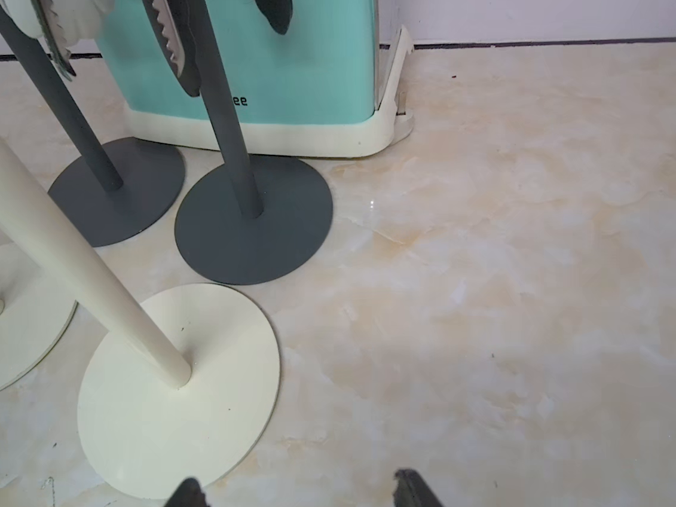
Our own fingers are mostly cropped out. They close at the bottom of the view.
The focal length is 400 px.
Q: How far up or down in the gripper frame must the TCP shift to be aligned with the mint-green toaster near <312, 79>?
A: up 71 millimeters
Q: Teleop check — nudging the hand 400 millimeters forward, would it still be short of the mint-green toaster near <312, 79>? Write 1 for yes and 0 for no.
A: 0
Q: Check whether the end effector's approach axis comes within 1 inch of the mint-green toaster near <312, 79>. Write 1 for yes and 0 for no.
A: 0
